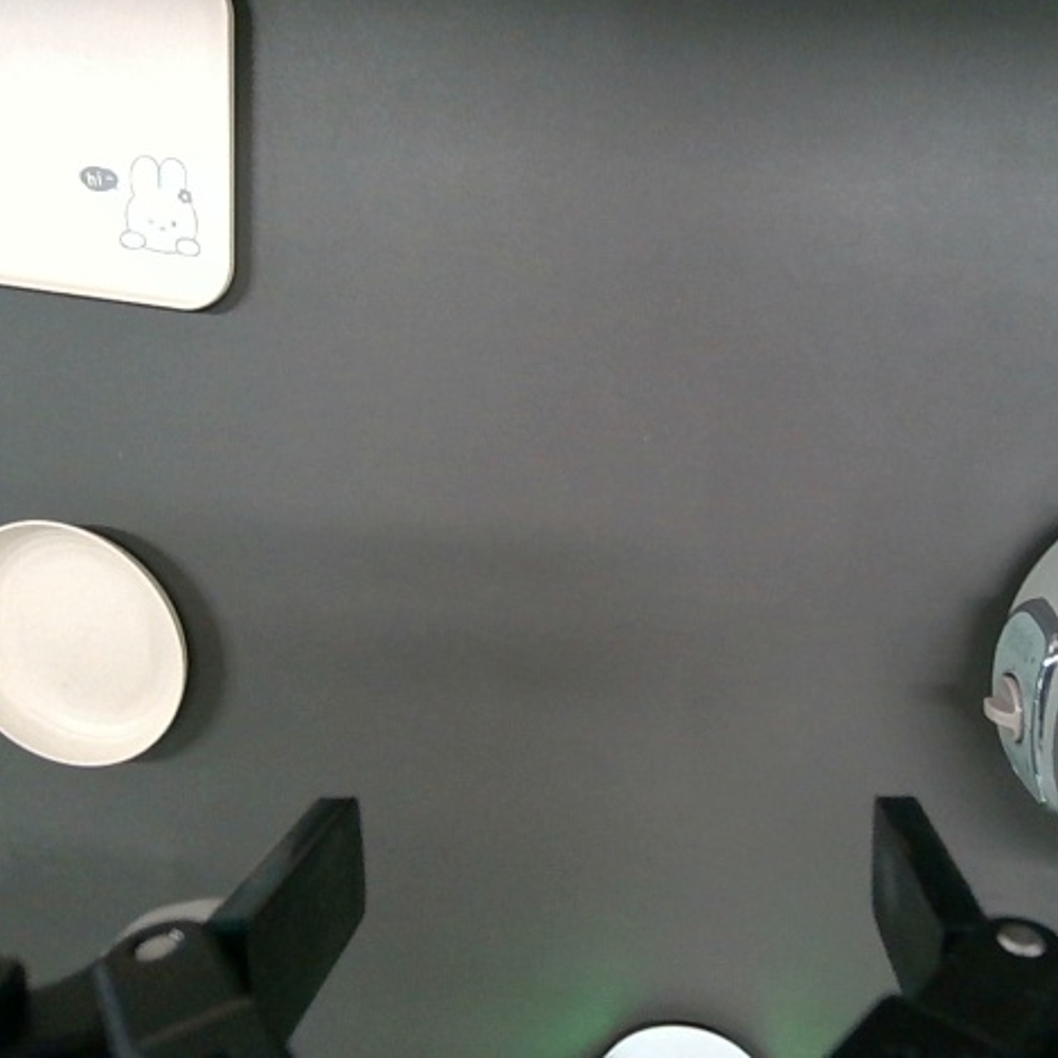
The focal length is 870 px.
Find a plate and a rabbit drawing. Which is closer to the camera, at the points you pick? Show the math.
Plate: pixel (59, 631), depth ≈ 68.2 cm
Rabbit drawing: pixel (160, 208), depth ≈ 59.1 cm
Comparison: 59.1 < 68.2
Closer: rabbit drawing
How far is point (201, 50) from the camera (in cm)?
56.1
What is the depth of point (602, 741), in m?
0.65
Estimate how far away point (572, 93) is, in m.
0.54
